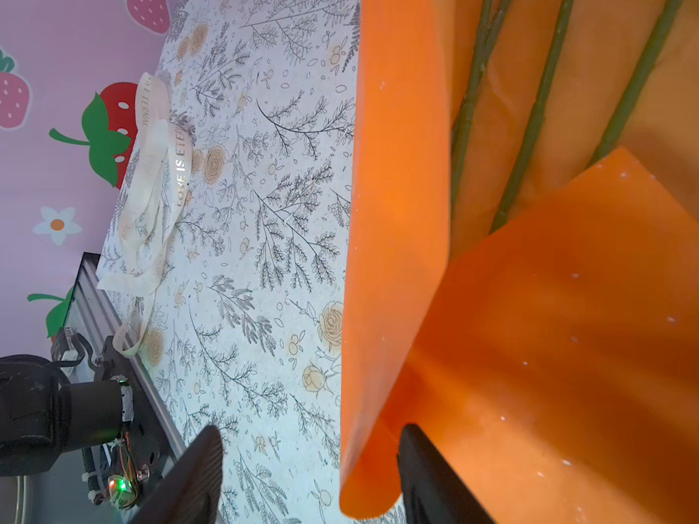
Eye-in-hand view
### Would you say the cream printed ribbon at (154, 182) is left or right of the gripper?
I'd say left.

### How far is the cream printed ribbon at (154, 182) in front of your fingers, counting only the gripper's forward direction? Give it in mm.
Around 364 mm forward.

